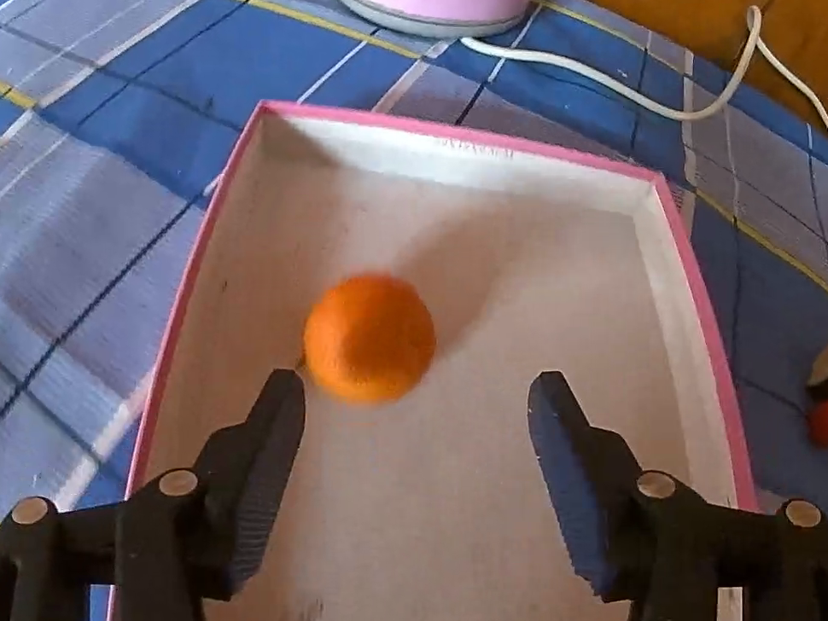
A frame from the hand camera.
Input: Which direction, left or right, would you tug the pink-rimmed box at (603, 275) to get it farther from the middle of the image?
Output: Right
Input: Gust hitting the pink-rimmed box at (603, 275) on its centre-facing side: would it move left or right in the photo?
Output: Right
